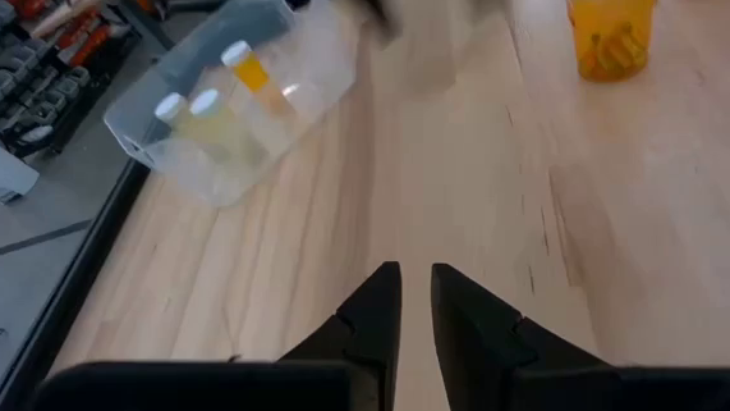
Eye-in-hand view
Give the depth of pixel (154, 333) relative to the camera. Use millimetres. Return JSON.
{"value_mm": 305}

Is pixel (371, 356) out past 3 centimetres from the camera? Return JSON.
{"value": true}

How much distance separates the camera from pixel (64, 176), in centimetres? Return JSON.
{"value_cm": 315.3}

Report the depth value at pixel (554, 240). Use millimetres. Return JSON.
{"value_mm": 205}

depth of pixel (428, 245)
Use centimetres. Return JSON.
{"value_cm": 23.9}

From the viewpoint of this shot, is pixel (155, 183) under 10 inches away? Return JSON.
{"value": false}

